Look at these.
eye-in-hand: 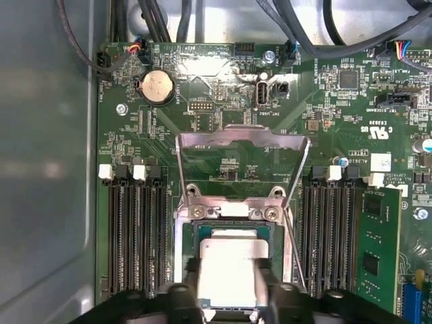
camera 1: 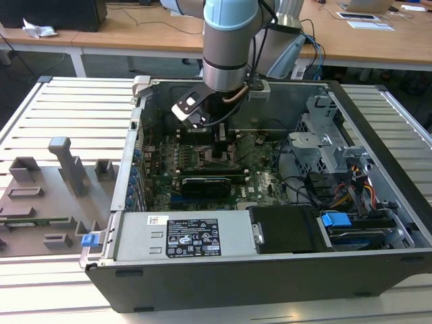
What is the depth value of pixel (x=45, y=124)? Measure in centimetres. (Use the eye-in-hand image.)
12.7 cm
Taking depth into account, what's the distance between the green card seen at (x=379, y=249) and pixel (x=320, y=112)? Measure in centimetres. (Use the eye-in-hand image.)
8.8 cm
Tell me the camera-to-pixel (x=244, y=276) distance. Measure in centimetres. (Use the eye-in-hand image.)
16.2 cm
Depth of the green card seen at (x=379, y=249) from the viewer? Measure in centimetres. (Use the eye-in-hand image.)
14.9 cm
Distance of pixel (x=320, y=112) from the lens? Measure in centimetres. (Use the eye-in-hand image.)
17.2 cm
